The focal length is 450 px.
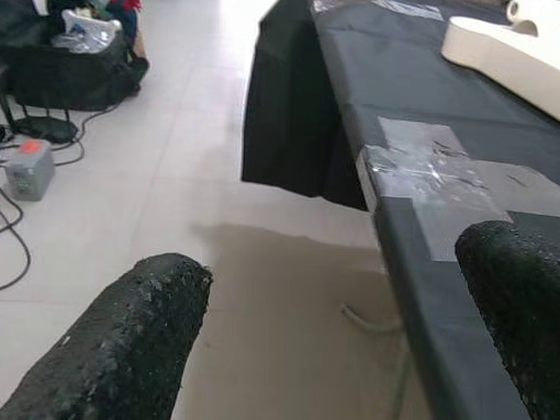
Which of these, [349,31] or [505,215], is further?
[349,31]

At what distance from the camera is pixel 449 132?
0.330 metres

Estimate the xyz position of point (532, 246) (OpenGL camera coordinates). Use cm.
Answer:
(4.7, -0.7, -8.0)

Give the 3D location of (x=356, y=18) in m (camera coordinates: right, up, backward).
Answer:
(0.095, 0.235, -0.550)

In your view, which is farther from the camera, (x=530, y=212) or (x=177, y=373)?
(x=530, y=212)

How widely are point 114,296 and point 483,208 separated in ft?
0.742

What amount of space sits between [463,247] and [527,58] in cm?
36.3

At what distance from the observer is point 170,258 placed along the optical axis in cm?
9.6

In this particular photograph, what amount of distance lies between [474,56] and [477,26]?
3.4 centimetres

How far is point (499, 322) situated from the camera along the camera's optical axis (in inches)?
3.29

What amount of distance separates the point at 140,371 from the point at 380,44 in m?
0.473

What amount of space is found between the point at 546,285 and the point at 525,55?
389 millimetres

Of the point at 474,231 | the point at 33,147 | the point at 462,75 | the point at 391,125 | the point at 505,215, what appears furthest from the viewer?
the point at 33,147

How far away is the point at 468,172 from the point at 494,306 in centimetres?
21.9

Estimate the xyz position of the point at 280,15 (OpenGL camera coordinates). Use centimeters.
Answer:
(0.3, 34.5, -80.9)

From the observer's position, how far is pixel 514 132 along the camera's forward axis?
340mm

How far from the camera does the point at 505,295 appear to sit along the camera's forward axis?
81 mm

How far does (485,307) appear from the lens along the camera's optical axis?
0.088 meters

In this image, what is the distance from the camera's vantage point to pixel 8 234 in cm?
113.6

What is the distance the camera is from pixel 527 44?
40.3 centimetres

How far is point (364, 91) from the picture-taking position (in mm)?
375

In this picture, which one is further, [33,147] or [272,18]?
[33,147]

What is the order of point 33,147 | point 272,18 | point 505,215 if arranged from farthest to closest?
point 33,147 → point 272,18 → point 505,215
